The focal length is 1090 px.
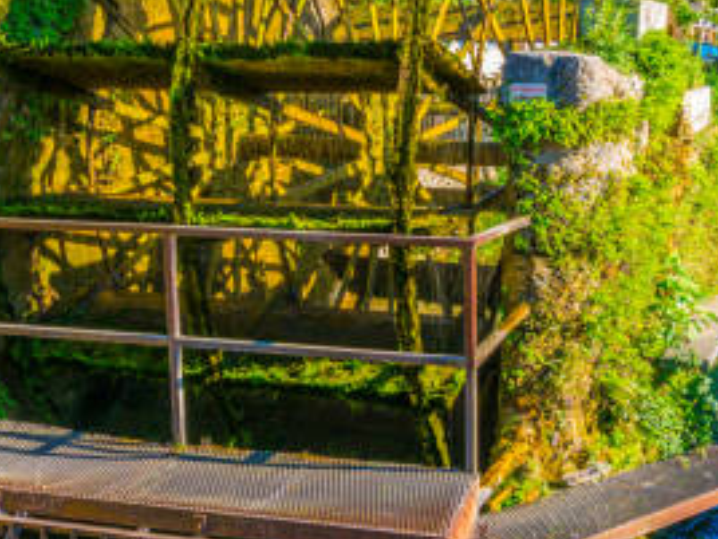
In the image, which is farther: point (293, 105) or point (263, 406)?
point (293, 105)

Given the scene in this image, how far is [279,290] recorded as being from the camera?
8.93 metres

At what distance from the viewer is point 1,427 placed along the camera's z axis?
217 inches

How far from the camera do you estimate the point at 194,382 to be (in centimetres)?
594

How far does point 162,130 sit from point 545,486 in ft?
15.8

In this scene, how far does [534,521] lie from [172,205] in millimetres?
2602

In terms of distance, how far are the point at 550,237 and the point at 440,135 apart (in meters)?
4.12

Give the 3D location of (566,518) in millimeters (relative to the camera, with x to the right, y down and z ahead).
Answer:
(901, 1077, 4699)

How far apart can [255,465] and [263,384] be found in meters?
0.97

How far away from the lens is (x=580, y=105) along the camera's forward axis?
523 cm

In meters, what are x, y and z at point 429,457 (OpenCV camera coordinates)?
(0.38, 0.98, 5.77)

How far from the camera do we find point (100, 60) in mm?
6389

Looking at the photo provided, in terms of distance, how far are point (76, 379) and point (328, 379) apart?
183cm

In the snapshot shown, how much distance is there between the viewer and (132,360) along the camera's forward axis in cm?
622

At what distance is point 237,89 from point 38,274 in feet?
5.58

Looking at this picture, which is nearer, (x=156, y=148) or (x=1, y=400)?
(x=1, y=400)

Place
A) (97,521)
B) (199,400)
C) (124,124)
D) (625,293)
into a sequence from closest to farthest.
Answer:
1. (97,521)
2. (625,293)
3. (199,400)
4. (124,124)

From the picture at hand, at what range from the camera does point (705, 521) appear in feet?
19.2

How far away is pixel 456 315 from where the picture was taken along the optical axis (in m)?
7.31

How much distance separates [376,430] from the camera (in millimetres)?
6640

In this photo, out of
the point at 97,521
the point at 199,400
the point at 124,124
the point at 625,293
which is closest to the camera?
the point at 97,521

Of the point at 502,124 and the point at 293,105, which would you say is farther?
the point at 293,105

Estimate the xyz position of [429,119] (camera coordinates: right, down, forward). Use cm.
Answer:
(62, -131, 946)
